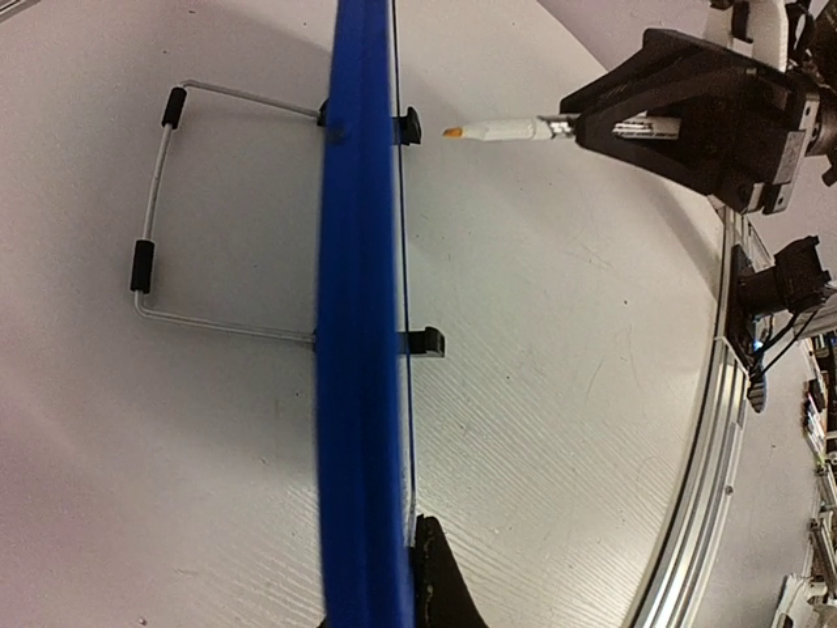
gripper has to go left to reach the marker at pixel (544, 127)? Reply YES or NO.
NO

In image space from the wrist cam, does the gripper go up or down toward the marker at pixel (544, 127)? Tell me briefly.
Should be up.

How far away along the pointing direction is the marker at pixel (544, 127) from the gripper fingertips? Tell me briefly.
Around 11.0 centimetres forward.

